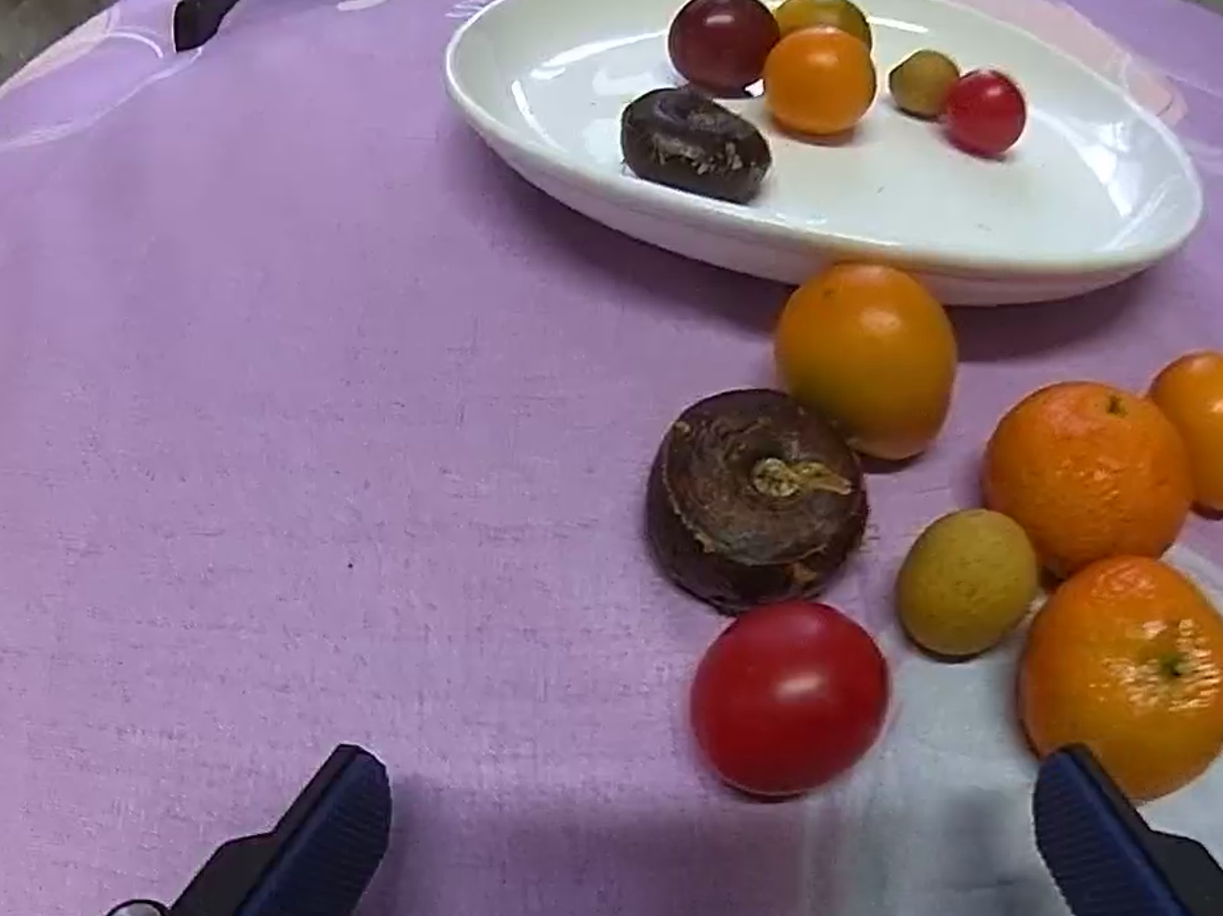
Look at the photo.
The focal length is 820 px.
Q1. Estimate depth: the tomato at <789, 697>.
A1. 116 mm

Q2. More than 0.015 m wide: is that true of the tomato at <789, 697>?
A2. Yep

